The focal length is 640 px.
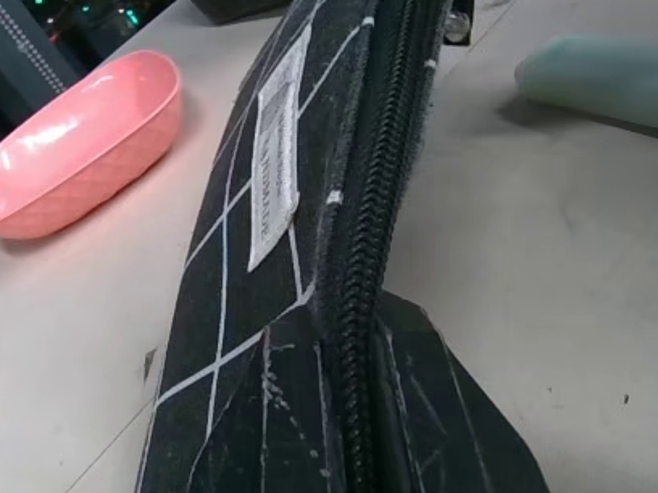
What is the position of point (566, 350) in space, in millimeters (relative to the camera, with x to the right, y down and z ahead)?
(56, 25, 152)

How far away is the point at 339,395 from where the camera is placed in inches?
2.77

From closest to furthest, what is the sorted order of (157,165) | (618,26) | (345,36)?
(345,36) < (618,26) < (157,165)

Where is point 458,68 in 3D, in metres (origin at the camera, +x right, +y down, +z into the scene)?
(0.055, -0.076, 0.281)

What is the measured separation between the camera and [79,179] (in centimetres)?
31.9

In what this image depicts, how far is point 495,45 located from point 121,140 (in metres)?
0.182

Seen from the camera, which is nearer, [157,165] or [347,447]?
[347,447]

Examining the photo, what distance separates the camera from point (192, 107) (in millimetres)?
415

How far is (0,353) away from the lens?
28.3 centimetres

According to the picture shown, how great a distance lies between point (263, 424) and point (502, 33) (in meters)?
0.261

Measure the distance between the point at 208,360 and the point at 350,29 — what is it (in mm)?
73

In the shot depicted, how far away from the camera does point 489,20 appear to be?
0.301m

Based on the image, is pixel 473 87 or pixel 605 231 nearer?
pixel 605 231

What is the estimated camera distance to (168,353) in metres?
0.162

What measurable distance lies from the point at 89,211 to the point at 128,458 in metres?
0.190

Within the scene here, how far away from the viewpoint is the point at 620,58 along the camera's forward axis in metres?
0.215

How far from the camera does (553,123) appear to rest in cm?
22.2

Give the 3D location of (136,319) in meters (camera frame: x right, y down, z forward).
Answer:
(-0.078, 0.030, 0.252)

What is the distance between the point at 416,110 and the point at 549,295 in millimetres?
85

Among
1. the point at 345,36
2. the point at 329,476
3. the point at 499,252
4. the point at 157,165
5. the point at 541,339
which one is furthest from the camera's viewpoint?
the point at 157,165

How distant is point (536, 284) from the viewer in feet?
0.564

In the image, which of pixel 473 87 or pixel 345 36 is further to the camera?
pixel 473 87
